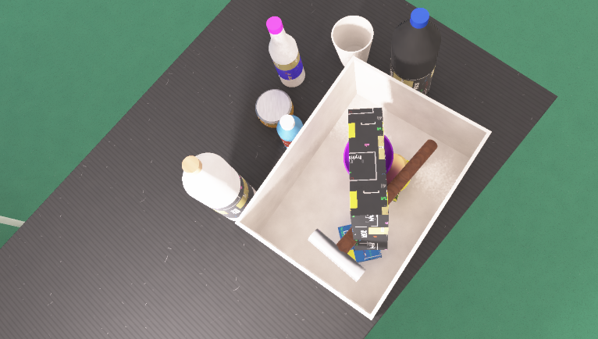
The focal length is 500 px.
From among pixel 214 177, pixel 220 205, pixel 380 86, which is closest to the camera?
pixel 214 177

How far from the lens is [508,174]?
1962mm

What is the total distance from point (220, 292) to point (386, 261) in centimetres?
35.8

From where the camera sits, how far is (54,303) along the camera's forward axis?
1123 millimetres

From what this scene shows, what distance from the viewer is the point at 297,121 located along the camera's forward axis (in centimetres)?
105.1

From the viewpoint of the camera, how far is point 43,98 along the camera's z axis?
2.366 metres

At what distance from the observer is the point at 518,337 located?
1.809 metres

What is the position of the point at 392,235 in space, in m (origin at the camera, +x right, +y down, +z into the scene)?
(0.196, 0.138, 1.051)

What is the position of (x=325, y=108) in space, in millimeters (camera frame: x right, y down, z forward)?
(54, -123, 1004)

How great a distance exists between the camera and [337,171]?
110.4 centimetres

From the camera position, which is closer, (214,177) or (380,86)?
(214,177)

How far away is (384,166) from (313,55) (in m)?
0.469

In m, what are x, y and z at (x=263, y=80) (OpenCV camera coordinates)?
(-0.085, -0.213, 1.192)

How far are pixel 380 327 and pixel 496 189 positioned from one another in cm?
69.6

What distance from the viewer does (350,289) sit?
40.75 inches

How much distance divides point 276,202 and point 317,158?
0.137 meters

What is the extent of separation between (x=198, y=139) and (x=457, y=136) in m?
0.581

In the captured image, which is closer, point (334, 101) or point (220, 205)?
point (220, 205)

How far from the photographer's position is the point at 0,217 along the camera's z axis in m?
2.050

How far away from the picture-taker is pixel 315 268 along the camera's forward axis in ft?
3.466

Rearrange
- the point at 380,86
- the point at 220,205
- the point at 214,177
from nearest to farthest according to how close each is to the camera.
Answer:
the point at 214,177 < the point at 220,205 < the point at 380,86

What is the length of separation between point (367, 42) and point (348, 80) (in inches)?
5.92

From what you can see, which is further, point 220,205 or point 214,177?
point 220,205
